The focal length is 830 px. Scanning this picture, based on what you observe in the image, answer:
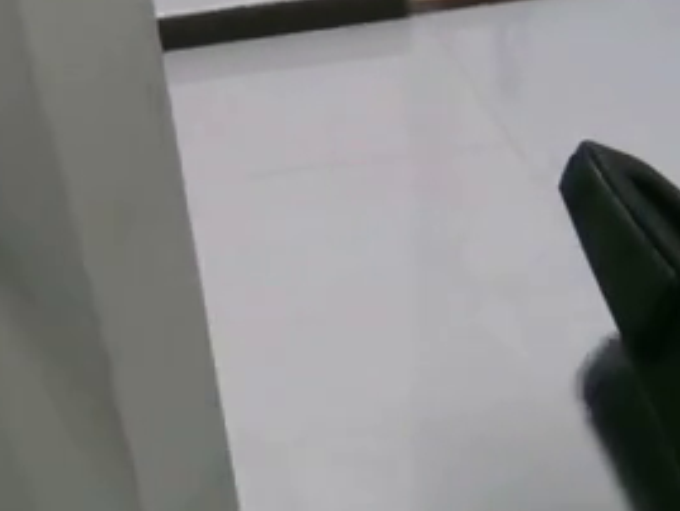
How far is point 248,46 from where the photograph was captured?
5.577 feet

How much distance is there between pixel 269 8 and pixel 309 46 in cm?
19.4

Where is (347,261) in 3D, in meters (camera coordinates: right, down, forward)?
(0.003, 0.007, 1.094)

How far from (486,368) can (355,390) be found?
152mm

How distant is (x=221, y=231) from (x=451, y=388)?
1.300ft

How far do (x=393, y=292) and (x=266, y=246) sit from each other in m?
0.184

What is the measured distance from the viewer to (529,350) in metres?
0.978

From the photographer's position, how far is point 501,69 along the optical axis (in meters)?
1.584

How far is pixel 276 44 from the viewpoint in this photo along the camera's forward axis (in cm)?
171.1

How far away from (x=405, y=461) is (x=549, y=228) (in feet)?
1.578

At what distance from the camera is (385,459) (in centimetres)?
80.7

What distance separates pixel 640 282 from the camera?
0.114m

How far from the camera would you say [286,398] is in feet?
2.879

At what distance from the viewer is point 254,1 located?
5.996ft

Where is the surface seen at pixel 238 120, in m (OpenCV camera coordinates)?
(-0.180, -0.234, 1.419)

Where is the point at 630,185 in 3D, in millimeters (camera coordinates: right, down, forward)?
(38, -10, 120)

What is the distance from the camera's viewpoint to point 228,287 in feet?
3.403
